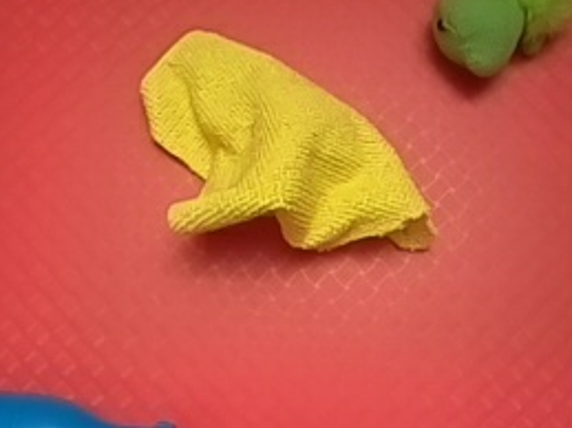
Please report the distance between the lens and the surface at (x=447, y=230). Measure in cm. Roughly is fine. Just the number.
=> 29
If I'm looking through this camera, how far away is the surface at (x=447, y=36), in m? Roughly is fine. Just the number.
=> 0.29
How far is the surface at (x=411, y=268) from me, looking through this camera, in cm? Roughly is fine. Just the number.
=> 29
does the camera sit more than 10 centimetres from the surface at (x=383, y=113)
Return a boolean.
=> true
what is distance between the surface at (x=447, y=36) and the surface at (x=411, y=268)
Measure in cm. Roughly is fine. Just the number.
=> 9
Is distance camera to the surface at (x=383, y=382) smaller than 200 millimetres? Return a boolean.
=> false
